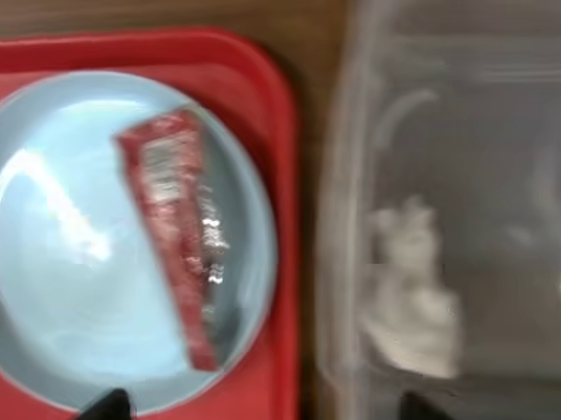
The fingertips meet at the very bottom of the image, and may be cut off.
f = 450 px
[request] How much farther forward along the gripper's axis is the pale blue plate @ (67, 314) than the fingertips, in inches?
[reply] 5.8 in
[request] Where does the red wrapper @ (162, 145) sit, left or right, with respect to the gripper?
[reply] left
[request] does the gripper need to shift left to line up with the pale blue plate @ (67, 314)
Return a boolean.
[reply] true
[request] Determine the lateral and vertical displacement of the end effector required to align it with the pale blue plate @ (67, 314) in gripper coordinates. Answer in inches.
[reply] left 4.5 in, then down 2.9 in
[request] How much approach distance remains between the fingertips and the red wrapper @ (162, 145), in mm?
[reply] 154 mm
